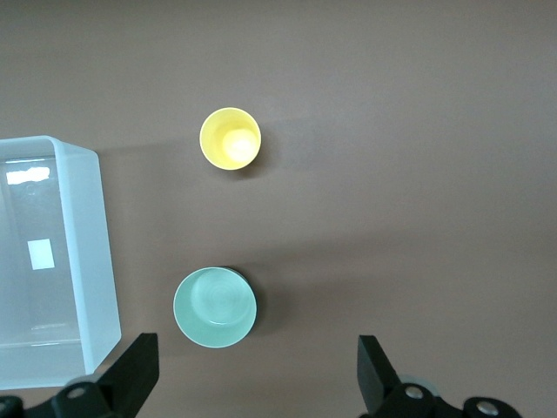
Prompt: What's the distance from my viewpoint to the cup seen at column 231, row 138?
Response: About 48.0 centimetres from the camera.

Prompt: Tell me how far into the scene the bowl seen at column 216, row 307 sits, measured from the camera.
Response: It's about 52.7 centimetres away.

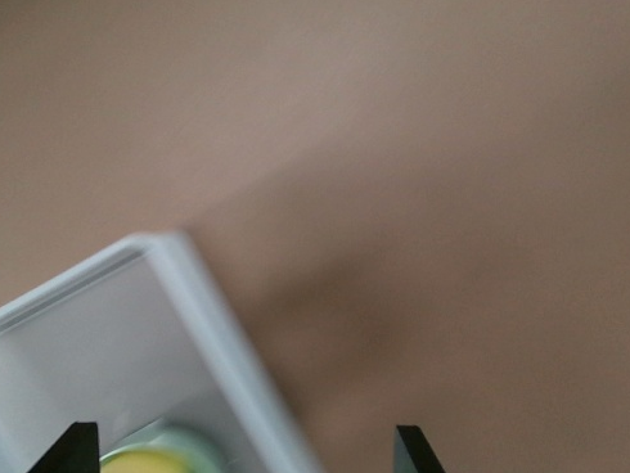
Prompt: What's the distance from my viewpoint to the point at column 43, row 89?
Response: About 35.4 centimetres from the camera.

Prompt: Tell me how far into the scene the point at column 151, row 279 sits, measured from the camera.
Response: It's about 37.9 centimetres away.

